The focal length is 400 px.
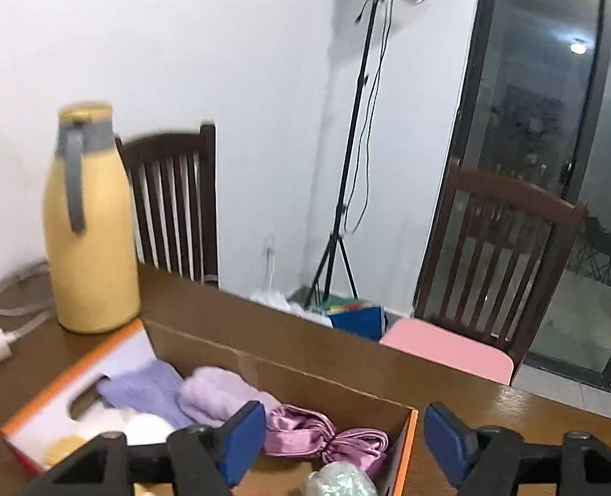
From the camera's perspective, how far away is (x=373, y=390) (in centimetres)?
47.0

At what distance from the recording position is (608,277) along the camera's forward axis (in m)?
1.560

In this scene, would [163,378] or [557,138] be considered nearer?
[163,378]

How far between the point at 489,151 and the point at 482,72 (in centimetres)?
38.1

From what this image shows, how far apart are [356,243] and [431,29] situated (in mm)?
1092

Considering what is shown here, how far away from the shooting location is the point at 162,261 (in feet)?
3.445

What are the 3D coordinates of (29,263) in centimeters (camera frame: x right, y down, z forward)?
(-58.2, 0.5, 70.0)

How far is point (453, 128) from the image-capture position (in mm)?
1626

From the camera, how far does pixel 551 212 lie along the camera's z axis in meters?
0.909

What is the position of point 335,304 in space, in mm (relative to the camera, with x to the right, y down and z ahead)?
(133, 253, 1771)

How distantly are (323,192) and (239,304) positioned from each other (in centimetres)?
137.4

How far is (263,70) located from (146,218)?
2.273ft

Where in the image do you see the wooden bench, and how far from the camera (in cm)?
(534, 411), 44.4 cm

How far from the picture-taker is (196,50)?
99.1cm

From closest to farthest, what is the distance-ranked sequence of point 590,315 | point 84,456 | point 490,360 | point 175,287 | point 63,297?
point 84,456, point 63,297, point 175,287, point 490,360, point 590,315

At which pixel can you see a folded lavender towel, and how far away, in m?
[145, 389], 0.375 m

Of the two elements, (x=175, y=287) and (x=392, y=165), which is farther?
(x=392, y=165)

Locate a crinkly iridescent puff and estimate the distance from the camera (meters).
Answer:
(340,489), 0.272 meters

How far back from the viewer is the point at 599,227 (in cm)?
152.9

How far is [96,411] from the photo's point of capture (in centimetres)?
35.2
